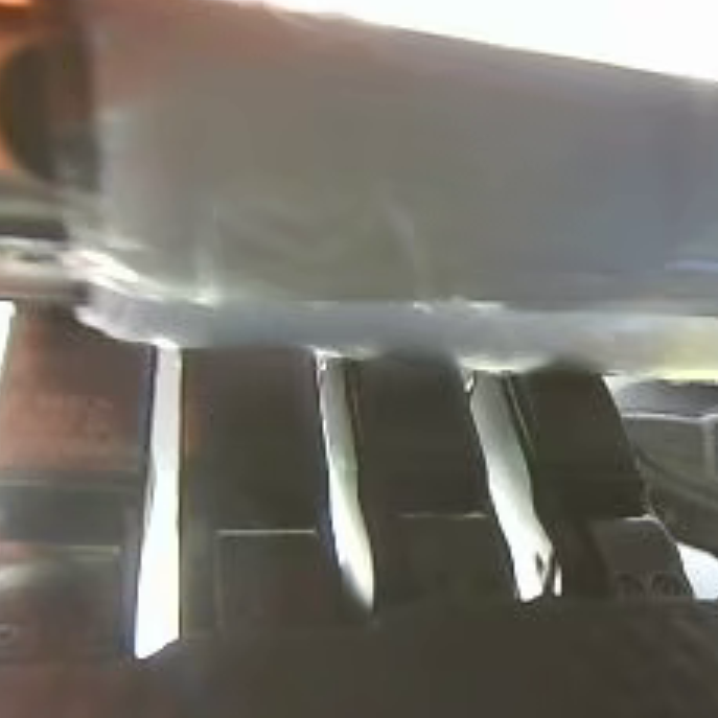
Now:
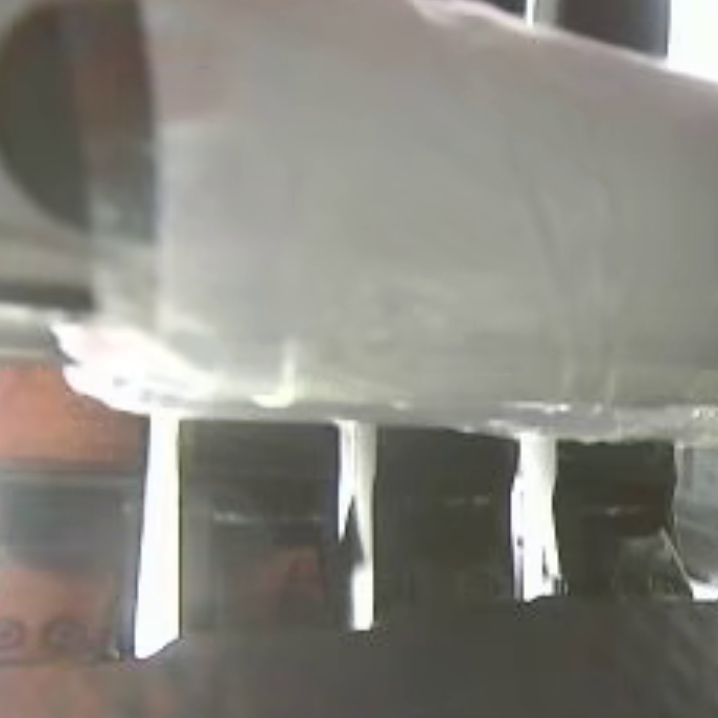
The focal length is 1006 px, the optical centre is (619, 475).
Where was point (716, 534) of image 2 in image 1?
out of view
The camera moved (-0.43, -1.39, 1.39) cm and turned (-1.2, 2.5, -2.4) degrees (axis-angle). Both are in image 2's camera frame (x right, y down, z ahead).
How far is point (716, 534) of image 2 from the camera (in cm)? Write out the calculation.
Match in image 1: out of view, so can't triangulate
Depth by eye ≈ 42.5 cm
